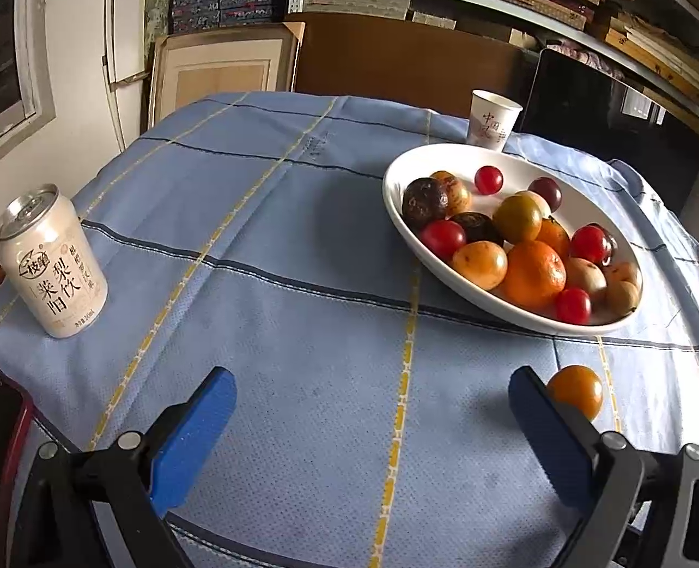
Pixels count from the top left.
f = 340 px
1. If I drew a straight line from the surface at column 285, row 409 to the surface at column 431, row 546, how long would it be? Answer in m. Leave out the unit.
0.104
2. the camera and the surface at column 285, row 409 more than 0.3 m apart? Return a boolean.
false
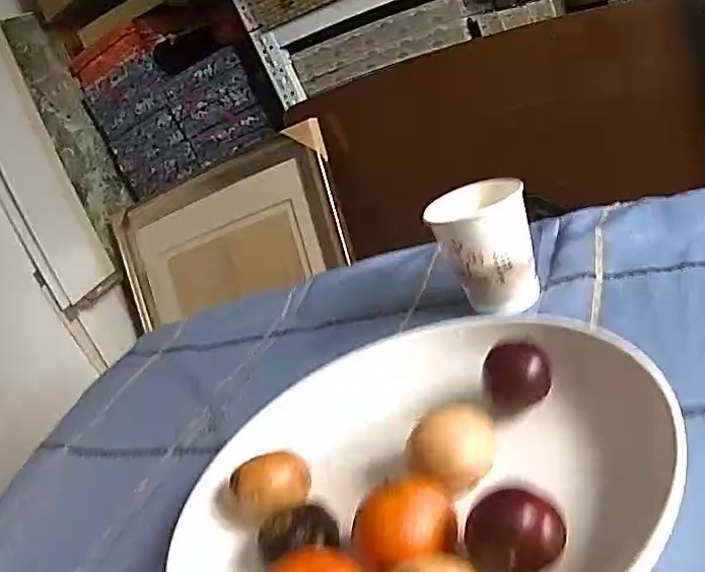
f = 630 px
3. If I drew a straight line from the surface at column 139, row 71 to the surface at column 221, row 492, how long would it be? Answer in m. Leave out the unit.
1.511
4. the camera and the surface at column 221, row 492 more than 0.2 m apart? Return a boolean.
true
